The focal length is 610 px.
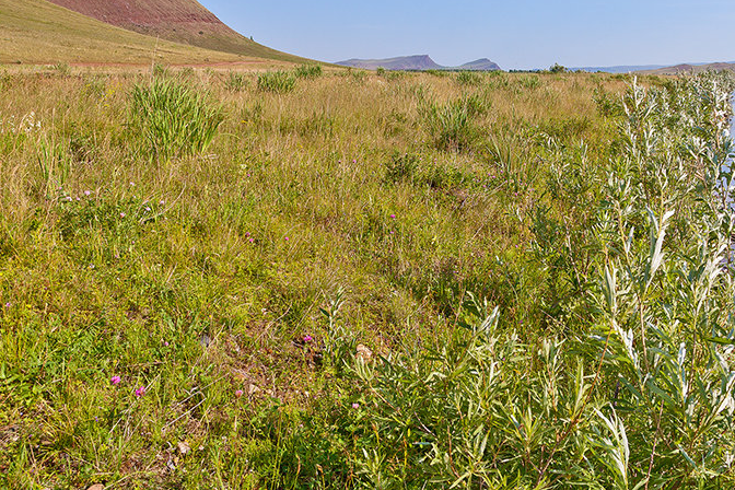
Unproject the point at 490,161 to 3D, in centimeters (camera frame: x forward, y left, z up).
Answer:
(862, -181, 122)

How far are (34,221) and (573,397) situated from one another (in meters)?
3.89

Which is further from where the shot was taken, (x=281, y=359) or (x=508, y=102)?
(x=508, y=102)

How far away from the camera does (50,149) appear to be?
542 cm

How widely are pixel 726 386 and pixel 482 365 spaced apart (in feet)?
2.78

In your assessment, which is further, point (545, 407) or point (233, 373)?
point (233, 373)

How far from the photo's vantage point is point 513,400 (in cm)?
233

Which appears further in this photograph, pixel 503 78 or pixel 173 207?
pixel 503 78

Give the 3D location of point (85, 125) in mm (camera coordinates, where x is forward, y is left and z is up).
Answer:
(7384, 3234, 1421)

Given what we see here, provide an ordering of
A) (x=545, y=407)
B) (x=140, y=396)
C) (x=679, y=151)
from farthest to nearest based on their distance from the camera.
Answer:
1. (x=679, y=151)
2. (x=140, y=396)
3. (x=545, y=407)

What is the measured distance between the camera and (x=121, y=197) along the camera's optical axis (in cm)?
492

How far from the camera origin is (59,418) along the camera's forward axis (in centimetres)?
301

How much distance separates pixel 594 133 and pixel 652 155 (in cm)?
741

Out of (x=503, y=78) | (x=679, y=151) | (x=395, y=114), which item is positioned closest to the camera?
(x=679, y=151)

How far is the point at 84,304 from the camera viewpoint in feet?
12.4

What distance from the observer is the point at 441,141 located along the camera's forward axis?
9.43 meters

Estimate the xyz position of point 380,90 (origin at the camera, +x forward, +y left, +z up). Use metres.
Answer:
(14.60, -0.35, 3.79)

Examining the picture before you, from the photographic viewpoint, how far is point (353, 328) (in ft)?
13.0

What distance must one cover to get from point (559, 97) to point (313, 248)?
540 inches

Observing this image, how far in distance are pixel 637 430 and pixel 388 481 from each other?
98 cm

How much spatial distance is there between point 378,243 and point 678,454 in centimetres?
349

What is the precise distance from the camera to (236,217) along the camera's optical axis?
5.19 meters

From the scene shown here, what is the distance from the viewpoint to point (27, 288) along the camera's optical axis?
3747mm
